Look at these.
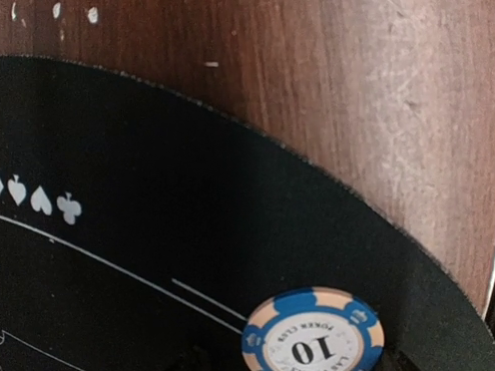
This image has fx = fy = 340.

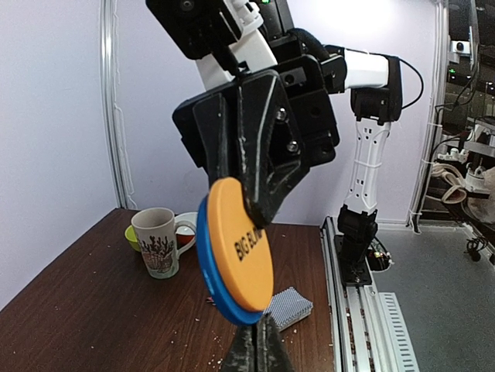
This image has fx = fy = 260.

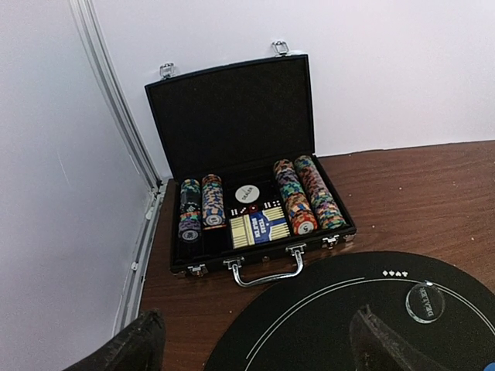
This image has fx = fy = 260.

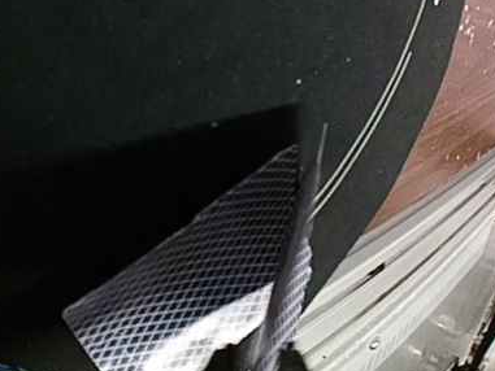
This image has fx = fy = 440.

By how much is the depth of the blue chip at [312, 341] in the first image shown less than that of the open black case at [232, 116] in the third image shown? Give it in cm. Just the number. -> 38.2
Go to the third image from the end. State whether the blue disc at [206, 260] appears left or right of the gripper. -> left
